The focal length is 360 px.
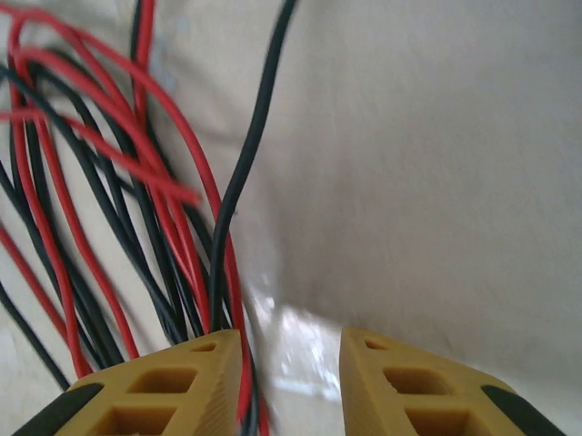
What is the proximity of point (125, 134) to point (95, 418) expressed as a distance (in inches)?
3.22

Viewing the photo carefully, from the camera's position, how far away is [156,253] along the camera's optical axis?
0.114 m

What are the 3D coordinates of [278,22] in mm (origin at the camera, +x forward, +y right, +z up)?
(93, -3, 51)

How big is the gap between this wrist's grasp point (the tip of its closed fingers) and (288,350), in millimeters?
21

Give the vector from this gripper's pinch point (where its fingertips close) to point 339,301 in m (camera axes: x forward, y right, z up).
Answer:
(0.010, 0.014, 0.009)

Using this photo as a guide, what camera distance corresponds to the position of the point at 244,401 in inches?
4.48

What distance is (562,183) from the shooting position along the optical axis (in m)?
0.081

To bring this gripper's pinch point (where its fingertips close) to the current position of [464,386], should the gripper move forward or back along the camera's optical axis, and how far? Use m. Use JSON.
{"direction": "back", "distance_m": 0.030}

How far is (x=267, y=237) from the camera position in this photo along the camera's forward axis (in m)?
0.108

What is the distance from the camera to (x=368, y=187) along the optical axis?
0.095m

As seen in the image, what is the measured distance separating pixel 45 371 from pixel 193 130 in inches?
5.21

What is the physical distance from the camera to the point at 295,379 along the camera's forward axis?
114 mm

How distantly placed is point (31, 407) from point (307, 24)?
0.659ft

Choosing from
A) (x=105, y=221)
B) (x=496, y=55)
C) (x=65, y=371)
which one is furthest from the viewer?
(x=65, y=371)

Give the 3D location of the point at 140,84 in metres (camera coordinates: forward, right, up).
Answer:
(0.106, -0.044, 0.039)

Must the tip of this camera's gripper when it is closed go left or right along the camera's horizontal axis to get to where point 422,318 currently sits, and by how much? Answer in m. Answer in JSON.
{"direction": "right", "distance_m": 0.036}

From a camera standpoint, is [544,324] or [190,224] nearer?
[544,324]

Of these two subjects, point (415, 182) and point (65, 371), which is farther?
point (65, 371)

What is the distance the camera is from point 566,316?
0.085 m

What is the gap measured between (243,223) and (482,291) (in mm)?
68

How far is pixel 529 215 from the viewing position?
0.275 feet

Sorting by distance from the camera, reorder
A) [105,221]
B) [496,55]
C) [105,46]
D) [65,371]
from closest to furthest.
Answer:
[496,55], [105,46], [105,221], [65,371]

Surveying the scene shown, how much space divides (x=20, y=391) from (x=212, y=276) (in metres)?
0.137

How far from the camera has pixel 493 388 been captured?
6.3 centimetres

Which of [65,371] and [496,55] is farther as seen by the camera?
[65,371]

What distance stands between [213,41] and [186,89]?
0.053ft

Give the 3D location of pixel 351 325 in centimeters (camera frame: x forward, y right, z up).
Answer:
(10.4, 1.8, -3.2)
